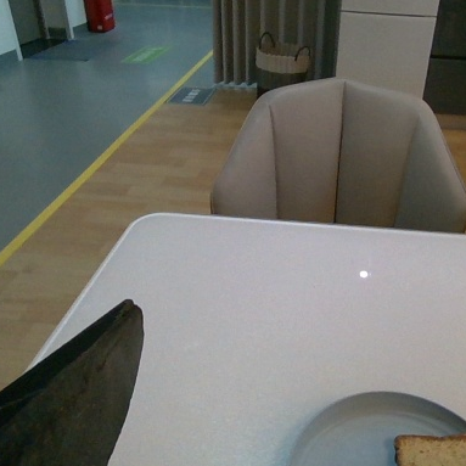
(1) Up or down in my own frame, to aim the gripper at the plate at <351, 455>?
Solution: down
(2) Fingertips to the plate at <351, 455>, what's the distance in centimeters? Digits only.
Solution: 39.8
